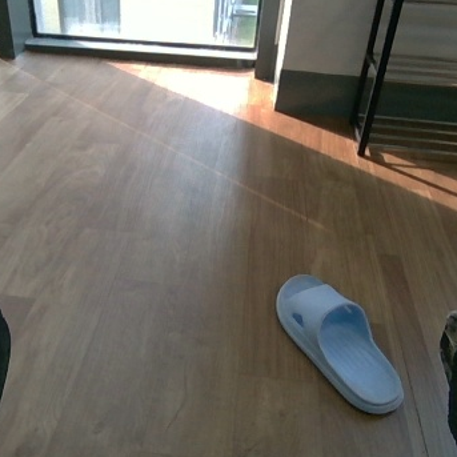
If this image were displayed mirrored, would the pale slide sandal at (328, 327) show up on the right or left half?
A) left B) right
A)

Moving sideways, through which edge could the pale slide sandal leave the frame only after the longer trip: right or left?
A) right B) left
B)

